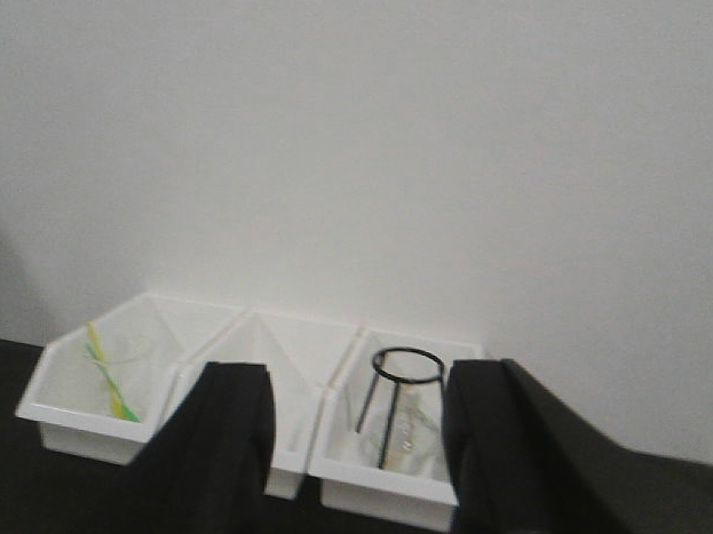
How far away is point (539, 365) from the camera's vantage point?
28.39 inches

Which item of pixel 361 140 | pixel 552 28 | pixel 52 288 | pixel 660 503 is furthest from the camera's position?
pixel 52 288

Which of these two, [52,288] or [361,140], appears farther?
[52,288]

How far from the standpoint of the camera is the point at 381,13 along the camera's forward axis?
64.5 cm

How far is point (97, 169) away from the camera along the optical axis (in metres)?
0.773

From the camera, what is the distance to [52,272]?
2.729 feet

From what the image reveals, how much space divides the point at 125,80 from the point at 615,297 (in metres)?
0.670

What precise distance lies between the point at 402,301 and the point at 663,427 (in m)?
0.356

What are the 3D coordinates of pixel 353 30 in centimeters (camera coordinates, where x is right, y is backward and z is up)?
(-0.4, -65.6, 27.8)

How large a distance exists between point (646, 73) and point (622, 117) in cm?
5.0

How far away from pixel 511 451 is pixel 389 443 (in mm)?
538

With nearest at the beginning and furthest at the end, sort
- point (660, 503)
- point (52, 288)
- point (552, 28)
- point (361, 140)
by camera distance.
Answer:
1. point (660, 503)
2. point (552, 28)
3. point (361, 140)
4. point (52, 288)

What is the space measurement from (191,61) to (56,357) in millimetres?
385

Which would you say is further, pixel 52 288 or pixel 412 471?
pixel 52 288

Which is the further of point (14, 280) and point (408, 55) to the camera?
point (14, 280)

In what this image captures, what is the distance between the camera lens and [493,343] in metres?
0.726

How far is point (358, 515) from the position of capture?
0.580 metres

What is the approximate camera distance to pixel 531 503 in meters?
0.078

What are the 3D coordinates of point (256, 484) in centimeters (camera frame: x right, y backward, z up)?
(-1.7, -9.6, -3.6)

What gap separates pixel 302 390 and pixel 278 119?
363mm

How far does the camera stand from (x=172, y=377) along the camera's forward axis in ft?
1.980

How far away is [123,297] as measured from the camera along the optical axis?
819 mm

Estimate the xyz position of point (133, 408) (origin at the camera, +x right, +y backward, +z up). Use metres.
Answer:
(-0.264, -0.683, -0.168)
